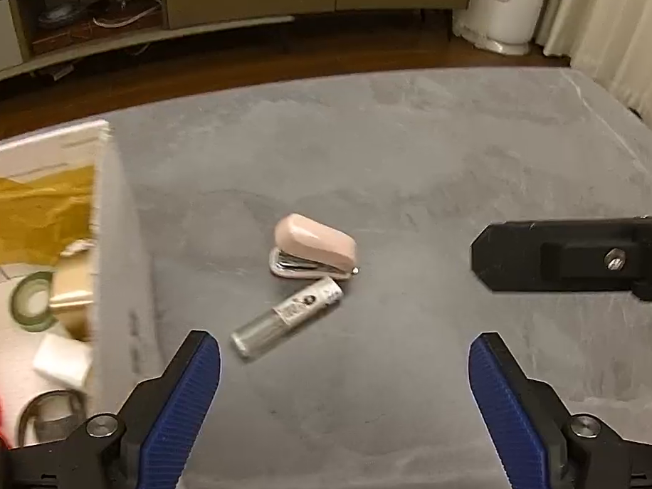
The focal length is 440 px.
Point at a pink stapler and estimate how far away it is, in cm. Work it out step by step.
Pixel: (314, 245)
Endpoints: (275, 245), (356, 247)
Apparent size = √((356 − 275)² + (247 − 245)²) = 81 px
True size ≈ 5.6 cm
Distance = focal length × true size / apparent size = 440 × 5.6 / 81 = 30.4 cm
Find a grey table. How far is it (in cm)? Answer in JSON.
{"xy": [450, 181], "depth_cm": 40.4}
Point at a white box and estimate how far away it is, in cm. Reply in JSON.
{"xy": [123, 281], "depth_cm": 19.4}
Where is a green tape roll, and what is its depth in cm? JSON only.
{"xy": [32, 302], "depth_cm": 26.4}
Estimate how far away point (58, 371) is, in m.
0.216
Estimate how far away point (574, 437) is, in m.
0.069
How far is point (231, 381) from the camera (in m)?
0.254
